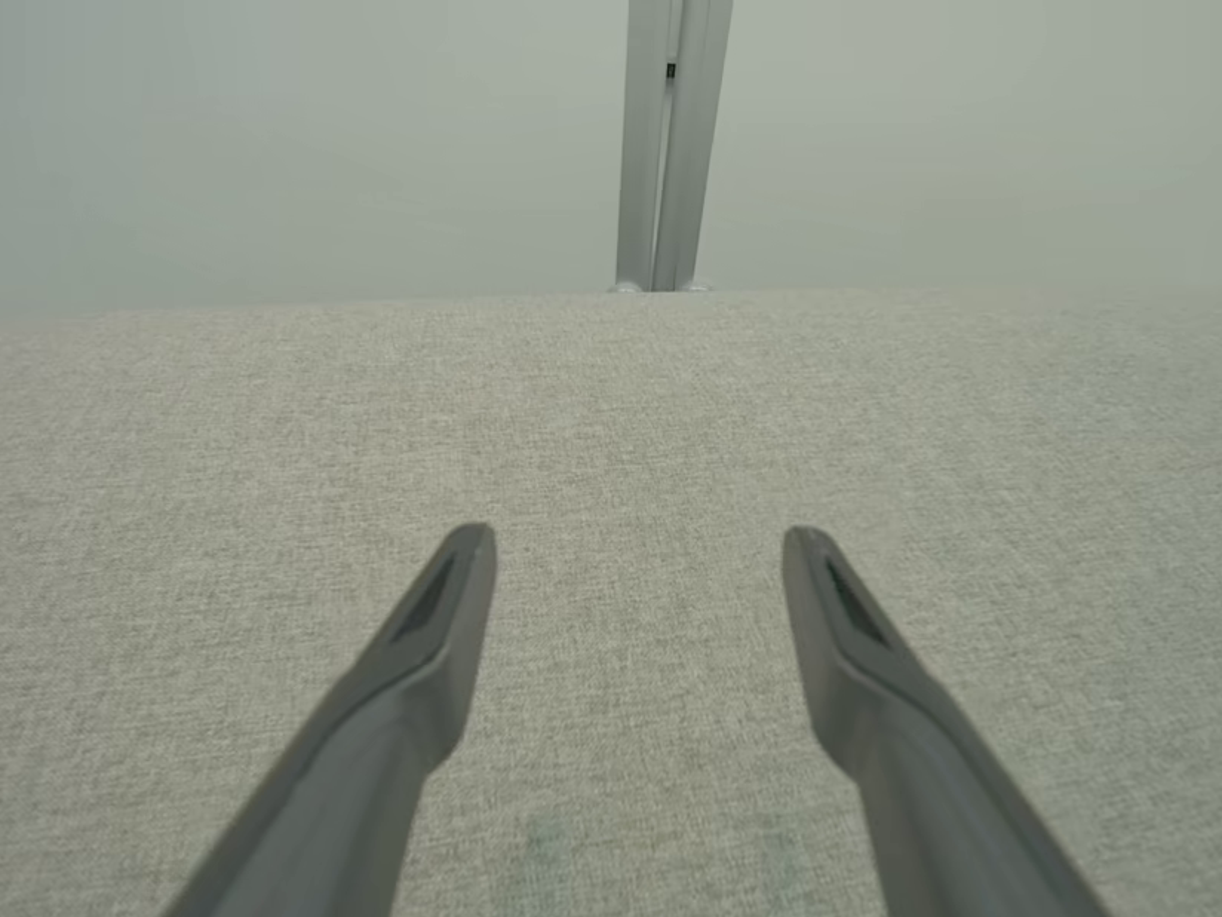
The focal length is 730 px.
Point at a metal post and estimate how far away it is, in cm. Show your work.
Pixel: (684, 141)
Edges: (621, 142), (713, 147)
Apparent size = √((713 − 621)² + (147 − 142)²) = 92 px
True size ≈ 7.7 cm
Depth = focal length × true size ÷ apparent size = 730 × 7.7 ÷ 92 = 61.1 cm
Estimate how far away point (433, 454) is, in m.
0.24
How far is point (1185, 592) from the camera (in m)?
0.21
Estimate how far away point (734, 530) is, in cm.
21.5
